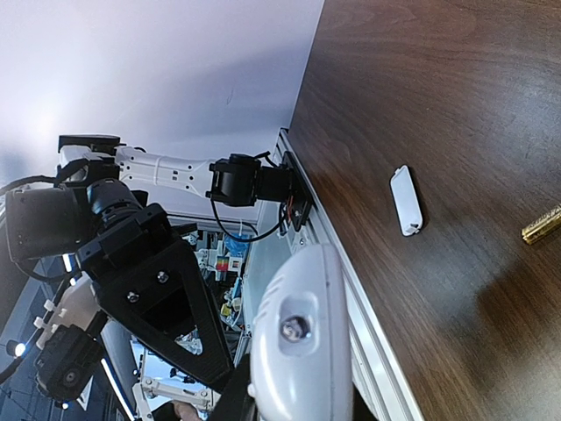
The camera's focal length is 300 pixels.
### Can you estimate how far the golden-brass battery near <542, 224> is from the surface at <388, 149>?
Straight line: 7.2in.

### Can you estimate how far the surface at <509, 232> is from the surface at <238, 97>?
Straight line: 24.1in.

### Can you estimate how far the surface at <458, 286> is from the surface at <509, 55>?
Straight line: 6.4in.

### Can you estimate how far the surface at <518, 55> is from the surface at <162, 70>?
Straight line: 25.4in.

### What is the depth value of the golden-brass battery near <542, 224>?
It's roughly 4.5in from the lens.

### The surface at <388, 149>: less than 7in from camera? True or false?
False

